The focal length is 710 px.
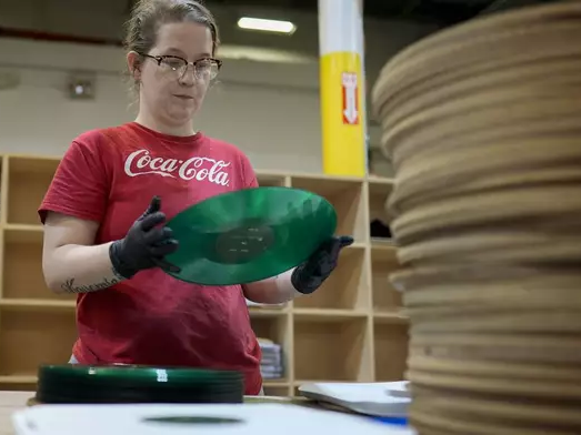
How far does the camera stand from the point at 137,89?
4.96ft

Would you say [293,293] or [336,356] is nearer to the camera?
[293,293]

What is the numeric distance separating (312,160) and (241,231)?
12.7 feet

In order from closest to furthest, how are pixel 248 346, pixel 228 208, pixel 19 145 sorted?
pixel 228 208, pixel 248 346, pixel 19 145

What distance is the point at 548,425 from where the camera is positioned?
0.39 meters

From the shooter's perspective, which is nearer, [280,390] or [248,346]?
[248,346]

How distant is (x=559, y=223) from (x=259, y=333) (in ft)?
11.0

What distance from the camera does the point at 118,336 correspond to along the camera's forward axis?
1199 mm

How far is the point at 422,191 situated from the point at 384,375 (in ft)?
11.5

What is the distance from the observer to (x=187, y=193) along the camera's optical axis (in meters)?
1.29

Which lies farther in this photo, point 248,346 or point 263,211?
point 248,346

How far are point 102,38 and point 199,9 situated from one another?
10.3 feet

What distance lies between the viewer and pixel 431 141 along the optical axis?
1.60 feet

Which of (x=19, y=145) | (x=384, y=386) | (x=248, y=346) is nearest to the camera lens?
(x=384, y=386)

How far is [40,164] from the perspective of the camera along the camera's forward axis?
3.29m

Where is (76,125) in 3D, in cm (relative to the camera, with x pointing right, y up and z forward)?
(-127, 54, 420)

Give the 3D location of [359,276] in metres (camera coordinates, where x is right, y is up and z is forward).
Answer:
(0.35, -0.30, 3.61)

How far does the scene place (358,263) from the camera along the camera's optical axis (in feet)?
11.9

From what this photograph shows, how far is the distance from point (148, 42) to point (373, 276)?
107 inches

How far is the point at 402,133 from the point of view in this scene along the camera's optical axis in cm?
52

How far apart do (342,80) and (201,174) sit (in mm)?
2209

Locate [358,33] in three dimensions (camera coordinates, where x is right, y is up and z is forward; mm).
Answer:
(333, 905, 3507)

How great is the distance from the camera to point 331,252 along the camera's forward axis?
1013 millimetres
